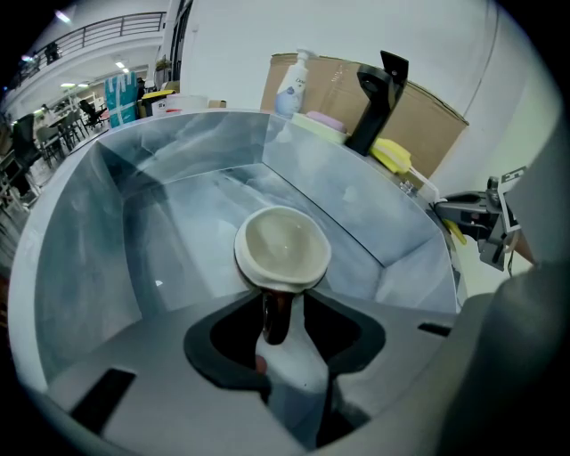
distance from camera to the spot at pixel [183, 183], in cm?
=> I'd say 22.2 centimetres.
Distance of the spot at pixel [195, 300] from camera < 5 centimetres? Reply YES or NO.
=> NO
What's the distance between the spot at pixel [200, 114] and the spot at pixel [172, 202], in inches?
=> 6.3 inches
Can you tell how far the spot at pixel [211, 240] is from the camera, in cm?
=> The depth is 17.2 centimetres.
